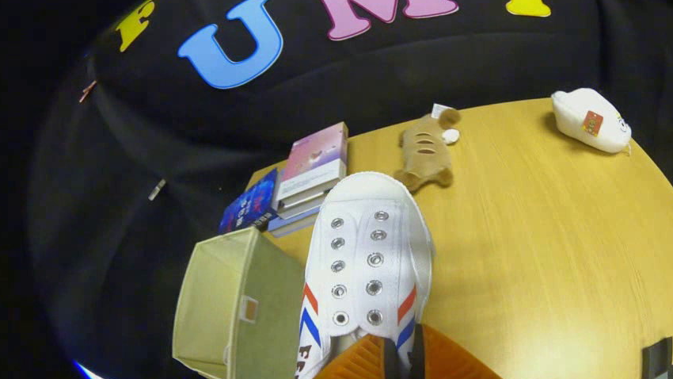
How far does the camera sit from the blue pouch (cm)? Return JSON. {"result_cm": null}
